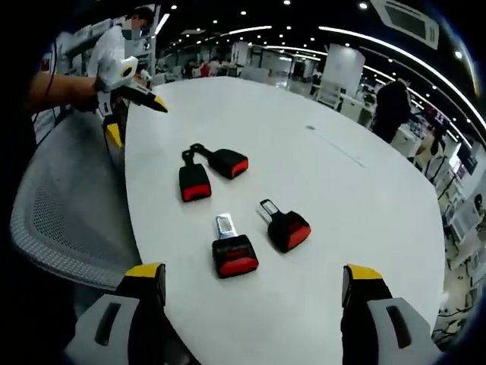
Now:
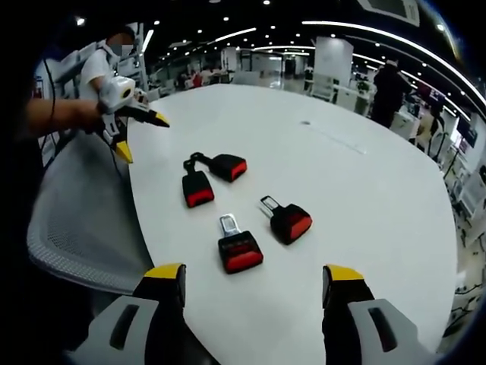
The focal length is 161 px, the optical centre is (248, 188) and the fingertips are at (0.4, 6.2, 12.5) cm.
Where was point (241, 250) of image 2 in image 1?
[236, 254]
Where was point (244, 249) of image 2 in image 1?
[239, 254]
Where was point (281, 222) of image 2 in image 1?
[279, 229]
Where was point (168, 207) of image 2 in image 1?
[162, 200]
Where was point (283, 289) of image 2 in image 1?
[277, 299]
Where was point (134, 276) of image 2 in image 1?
[122, 271]
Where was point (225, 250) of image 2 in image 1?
[219, 253]
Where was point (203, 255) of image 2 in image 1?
[196, 257]
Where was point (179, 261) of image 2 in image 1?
[163, 260]
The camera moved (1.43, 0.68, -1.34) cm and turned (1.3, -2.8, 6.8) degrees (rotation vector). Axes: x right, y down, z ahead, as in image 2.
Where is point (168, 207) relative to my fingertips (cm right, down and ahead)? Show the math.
Match in image 1: (162, 200)
Lens distortion: small
Corrected for the turn = (162, 200) rotated by (-1.3, 2.8, -6.8) degrees = (174, 213)
Shift in x = 174 − 168 = 6 px, too small to triangulate
Estimated depth ≈ 27.7 cm
Right of the camera ≈ -14.9 cm
Down from the camera ≈ 3.7 cm
From the fingertips = (right, down, depth) − fingertips = (-14.9, 3.7, 27.7) − (0.4, 6.2, 12.5) = (-15.3, -2.5, 15.2) cm
Would closing now pinch that exact spot? no
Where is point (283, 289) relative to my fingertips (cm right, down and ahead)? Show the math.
Match in image 1: (277, 299)
Lens distortion: too large to triangulate
Estimated depth ≈ 17.3 cm
Right of the camera ≈ 4.5 cm
Down from the camera ≈ 12.9 cm
From the fingertips = (right, down, depth) − fingertips = (4.5, 12.9, 17.3) − (0.4, 6.2, 12.5) = (4.1, 6.7, 4.8) cm
Would closing now pinch that exact spot? no
